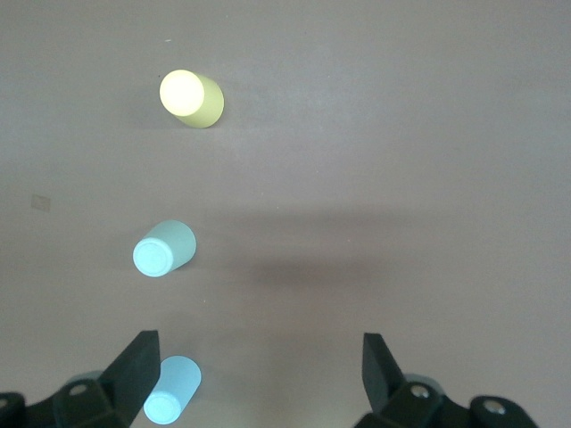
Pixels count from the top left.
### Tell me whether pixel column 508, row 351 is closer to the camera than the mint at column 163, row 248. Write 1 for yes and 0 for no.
0

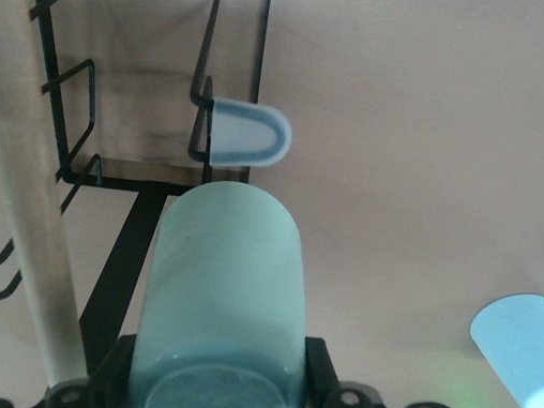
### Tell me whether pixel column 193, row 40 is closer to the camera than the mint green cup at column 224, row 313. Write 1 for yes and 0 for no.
0

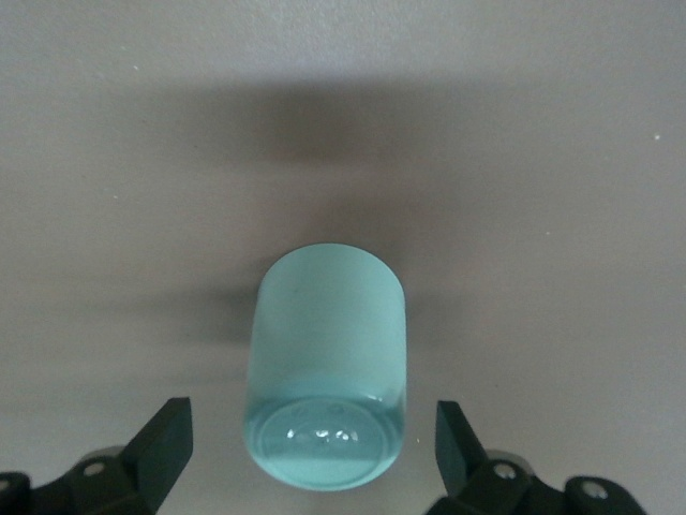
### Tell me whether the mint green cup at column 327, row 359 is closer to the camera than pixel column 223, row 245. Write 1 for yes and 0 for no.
1

